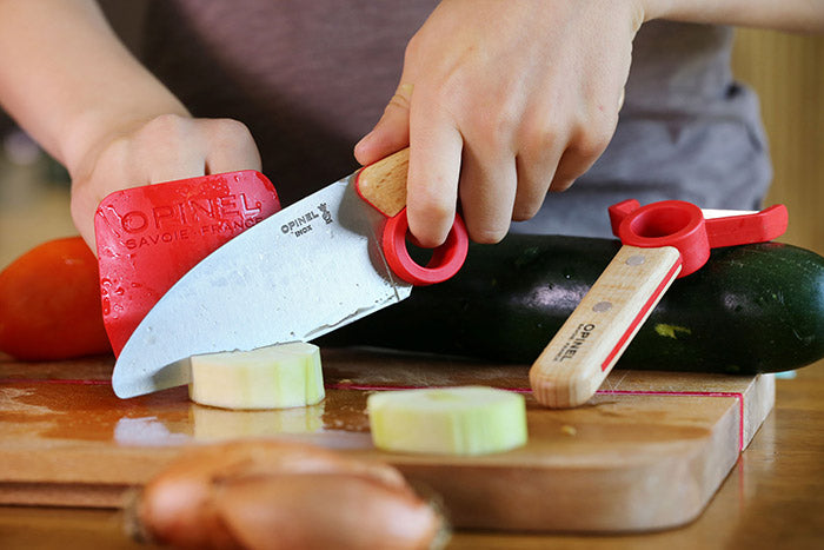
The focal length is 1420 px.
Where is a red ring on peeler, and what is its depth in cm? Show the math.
Pixel: (669, 231)
Opposite edges: (624, 218), (709, 244)
Apparent span = sqrt((709 - 624)^2 + (244 - 218)^2) = 89 px
True span ≈ 2.9 cm
Distance = focal length * true span / apparent span = 1420 * 2.9 / 89 = 46.3 cm
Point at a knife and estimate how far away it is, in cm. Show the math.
Pixel: (288, 277)
Opposite edges: (115, 365), (458, 217)
Apparent span = sqrt((458 - 115)^2 + (365 - 217)^2) = 374 px
True span ≈ 11.9 cm
Distance = focal length * true span / apparent span = 1420 * 11.9 / 374 = 45.2 cm
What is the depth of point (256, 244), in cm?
45.1
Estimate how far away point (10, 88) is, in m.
0.582
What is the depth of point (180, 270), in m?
0.455
